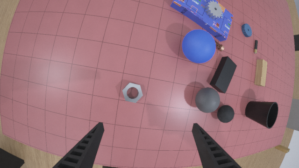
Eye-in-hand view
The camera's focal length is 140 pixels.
To aim the arm at the block near (223, 75), jog it 0.165m to the right and 0.006m up.
Depth-wise, along the approach, the block near (223, 75) lies in front of the fingers by 0.157m.
The lateral move that lines the hand up with the gear near (213, 9) is 0.138m to the right.
With the gripper as reference, the nut near (136, 97) sits to the left.
Going by the hand-eye camera, the hand must shift toward the box near (204, 20) up.
The gap from the gripper tips to the ball near (207, 100) is around 0.154m.
